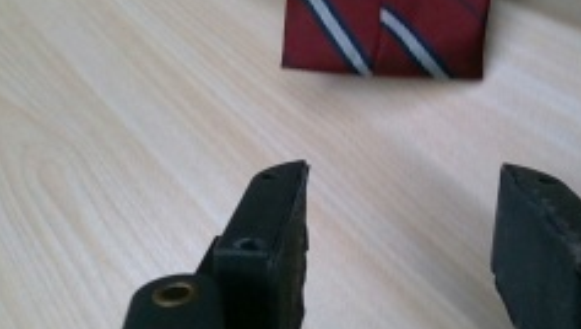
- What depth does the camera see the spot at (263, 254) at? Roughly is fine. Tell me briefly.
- Its depth is about 7 cm.
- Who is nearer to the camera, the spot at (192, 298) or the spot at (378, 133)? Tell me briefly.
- The spot at (192, 298) sits closer.
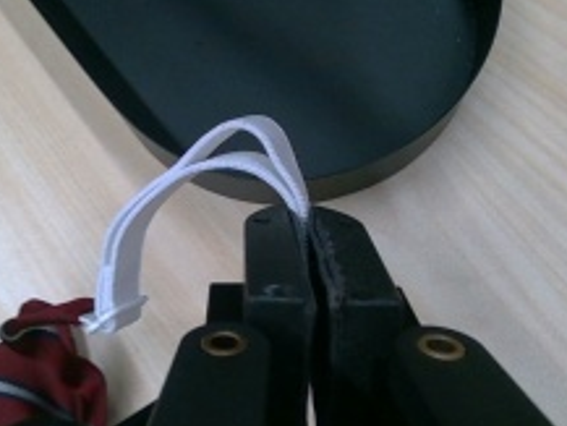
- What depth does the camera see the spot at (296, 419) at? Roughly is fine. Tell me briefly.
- Its depth is about 8 cm.
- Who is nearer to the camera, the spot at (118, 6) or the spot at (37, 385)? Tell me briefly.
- The spot at (37, 385) sits closer.
